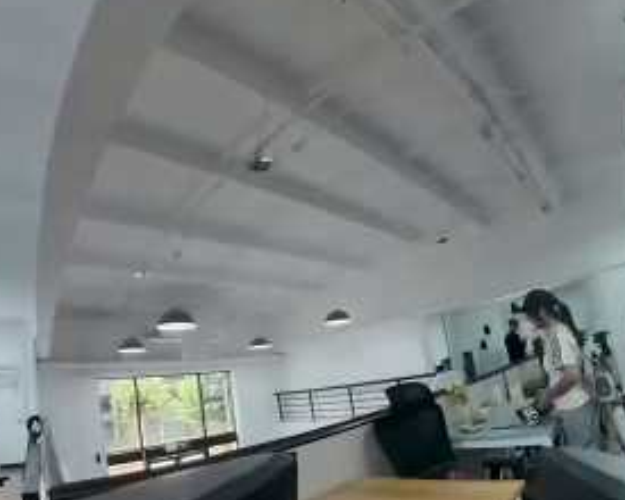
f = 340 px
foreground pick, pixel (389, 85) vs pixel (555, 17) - pixel (555, 17)
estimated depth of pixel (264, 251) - 623 cm
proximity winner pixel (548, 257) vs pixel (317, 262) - pixel (548, 257)
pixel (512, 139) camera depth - 327 cm
